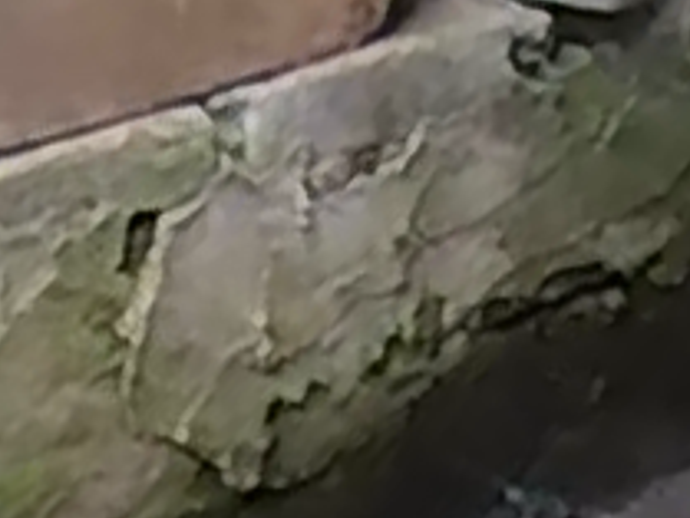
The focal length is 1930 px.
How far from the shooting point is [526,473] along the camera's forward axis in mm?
1350

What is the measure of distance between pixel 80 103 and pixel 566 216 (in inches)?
16.03

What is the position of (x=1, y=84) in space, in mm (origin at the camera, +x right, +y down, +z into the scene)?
(-163, -84, 930)

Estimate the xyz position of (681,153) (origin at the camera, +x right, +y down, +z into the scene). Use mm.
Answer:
(227, -71, 1292)

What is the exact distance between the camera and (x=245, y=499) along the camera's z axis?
1167mm

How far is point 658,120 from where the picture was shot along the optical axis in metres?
1.28

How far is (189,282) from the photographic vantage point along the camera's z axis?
1033 millimetres

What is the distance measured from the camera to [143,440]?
1.07 m

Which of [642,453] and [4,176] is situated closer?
[4,176]

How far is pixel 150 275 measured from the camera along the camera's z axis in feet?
3.33

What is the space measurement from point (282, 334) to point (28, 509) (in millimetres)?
169

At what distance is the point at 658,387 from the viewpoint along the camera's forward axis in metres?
1.40

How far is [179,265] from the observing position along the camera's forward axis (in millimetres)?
1033

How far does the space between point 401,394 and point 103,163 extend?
306mm

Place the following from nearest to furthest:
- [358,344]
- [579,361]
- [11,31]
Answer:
[11,31] < [358,344] < [579,361]

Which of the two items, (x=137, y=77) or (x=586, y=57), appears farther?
(x=586, y=57)

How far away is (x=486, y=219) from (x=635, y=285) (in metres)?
0.20

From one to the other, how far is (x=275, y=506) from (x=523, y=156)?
26.3 centimetres

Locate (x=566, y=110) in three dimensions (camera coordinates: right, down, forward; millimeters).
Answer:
(138, -93, 1198)

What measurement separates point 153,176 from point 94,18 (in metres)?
0.09

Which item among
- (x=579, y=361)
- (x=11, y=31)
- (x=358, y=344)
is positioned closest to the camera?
(x=11, y=31)

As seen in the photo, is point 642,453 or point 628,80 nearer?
point 628,80

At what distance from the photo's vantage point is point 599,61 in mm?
1205
